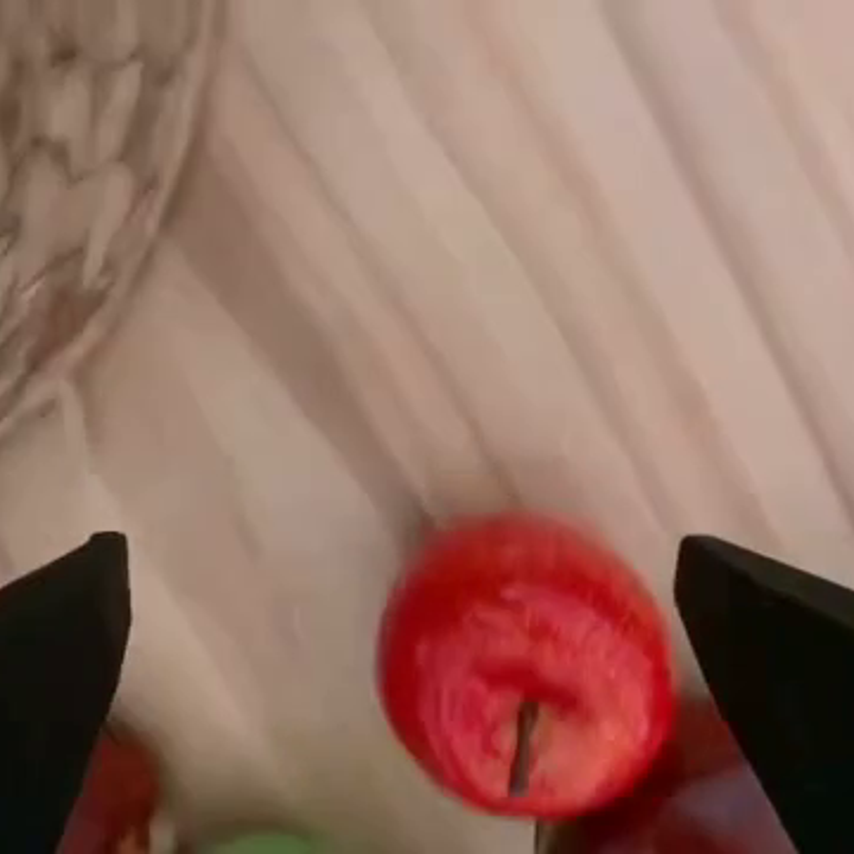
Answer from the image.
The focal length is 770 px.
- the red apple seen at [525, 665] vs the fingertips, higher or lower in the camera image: lower
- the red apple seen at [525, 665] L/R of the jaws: right
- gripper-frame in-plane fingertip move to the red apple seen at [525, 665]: 3.4 centimetres right, 6.4 centimetres down
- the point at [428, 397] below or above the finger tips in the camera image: above
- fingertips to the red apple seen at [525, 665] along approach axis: 6.0 centimetres
